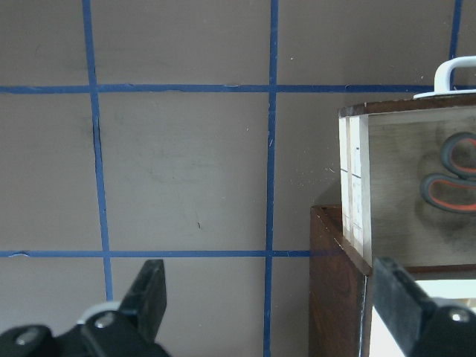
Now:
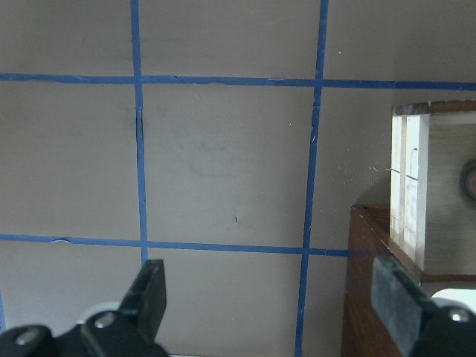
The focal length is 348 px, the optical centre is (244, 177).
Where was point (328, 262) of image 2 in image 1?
[291, 263]
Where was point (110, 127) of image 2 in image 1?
[67, 137]
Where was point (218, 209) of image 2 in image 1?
[180, 215]
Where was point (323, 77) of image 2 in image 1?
[277, 83]
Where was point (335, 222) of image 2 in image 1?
[296, 224]
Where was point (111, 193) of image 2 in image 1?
[71, 204]
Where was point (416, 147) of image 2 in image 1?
[358, 146]
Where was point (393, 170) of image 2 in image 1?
[342, 170]
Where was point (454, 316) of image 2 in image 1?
on the gripper
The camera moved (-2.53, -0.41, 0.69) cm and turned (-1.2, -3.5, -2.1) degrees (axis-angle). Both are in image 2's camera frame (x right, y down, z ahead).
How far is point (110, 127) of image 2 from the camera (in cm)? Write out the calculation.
In image 1: (67, 137)
Lens distortion: small
Corrected for the turn = (67, 137) rotated by (1.2, 3.5, 2.1) degrees = (94, 125)
Shift in x = 94 − 110 = -16 px
Pixels from centre = 94 − 244 = -150 px
Depth = (focal length × move right − pixels from centre × move ahead) / shift = (348 × (-2.53) − (-150) × 0.69) / (-16) = (-880.44 − (-103.5)) / (-16) = -776.94 / (-16) = 48.6 cm
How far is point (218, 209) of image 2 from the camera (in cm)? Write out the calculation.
In image 1: (180, 215)
Lens distortion: small
Corrected for the turn = (180, 215) rotated by (1.2, 3.5, 2.1) degrees = (201, 205)
Shift in x = 201 − 218 = -17 px
Pixels from centre = 201 − 244 = -43 px
Depth = (focal length × move right − pixels from centre × move ahead) / shift = (348 × (-2.53) − (-43) × 0.69) / (-17) = (-880.44 − (-29.67)) / (-17) = -850.77 / (-17) = 50.0 cm
